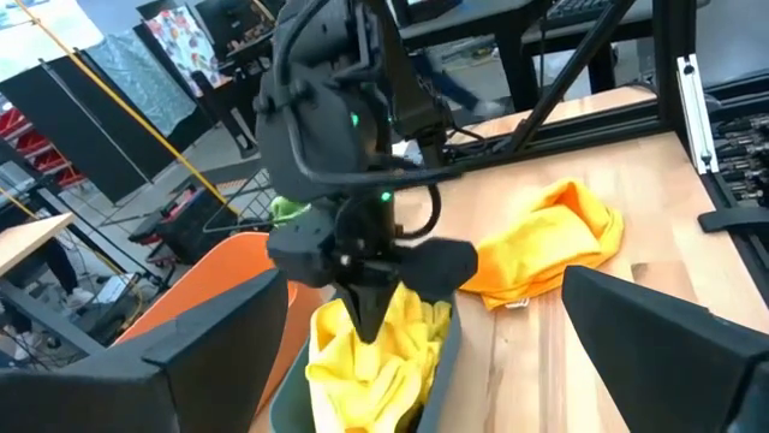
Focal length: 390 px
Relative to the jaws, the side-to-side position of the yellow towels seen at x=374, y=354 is 0.023 meters left.
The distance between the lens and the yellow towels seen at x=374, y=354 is 0.356 meters.
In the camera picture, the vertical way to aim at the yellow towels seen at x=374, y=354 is down.
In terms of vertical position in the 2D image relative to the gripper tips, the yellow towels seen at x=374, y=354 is further down.
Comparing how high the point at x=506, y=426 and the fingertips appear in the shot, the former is lower.
